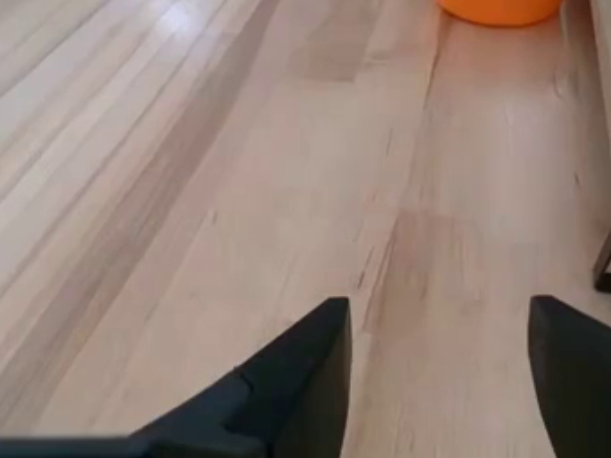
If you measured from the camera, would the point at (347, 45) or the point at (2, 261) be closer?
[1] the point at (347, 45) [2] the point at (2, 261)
2
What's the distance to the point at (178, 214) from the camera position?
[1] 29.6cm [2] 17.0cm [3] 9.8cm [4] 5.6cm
1
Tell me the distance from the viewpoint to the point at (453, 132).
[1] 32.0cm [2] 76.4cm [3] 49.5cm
1
